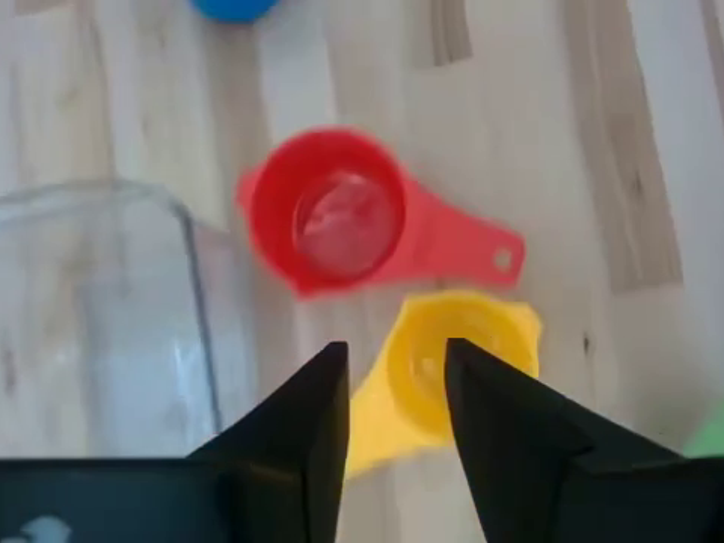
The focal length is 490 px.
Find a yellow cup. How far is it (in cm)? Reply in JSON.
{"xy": [400, 423], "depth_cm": 24.4}
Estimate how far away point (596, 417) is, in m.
0.07
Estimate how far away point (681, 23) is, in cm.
27.0
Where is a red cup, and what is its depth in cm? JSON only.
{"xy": [350, 227], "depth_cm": 29.3}
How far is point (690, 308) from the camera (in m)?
0.26
